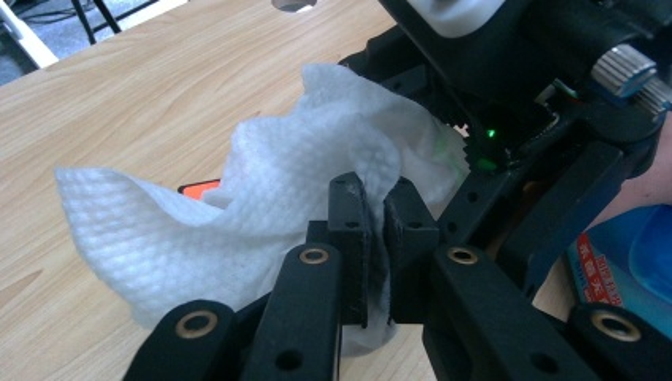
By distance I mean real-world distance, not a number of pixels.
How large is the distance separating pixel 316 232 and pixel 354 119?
36mm

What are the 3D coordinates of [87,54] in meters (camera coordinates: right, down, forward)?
(-0.233, -0.128, 0.321)

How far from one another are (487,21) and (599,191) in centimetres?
5.2

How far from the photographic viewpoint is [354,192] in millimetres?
92

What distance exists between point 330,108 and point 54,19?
6.146 feet

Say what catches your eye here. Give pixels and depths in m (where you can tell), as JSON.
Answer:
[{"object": "white tissue", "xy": [238, 215]}, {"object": "wooden table", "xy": [143, 96], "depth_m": 0.289}]

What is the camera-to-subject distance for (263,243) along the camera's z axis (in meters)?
0.114

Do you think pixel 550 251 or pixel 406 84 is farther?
pixel 406 84

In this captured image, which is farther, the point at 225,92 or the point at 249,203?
the point at 225,92

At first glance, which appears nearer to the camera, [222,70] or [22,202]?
[22,202]

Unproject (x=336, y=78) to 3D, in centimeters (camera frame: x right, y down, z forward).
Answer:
(0.0, -3.4, 10.5)

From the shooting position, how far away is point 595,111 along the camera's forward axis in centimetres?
8.4

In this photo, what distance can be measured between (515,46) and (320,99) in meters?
0.056

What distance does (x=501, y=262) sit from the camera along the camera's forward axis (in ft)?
0.302

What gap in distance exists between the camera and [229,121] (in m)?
0.272

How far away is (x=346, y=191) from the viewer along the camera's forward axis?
0.305 ft

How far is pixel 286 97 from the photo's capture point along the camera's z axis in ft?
0.942

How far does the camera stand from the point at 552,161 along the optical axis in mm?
94
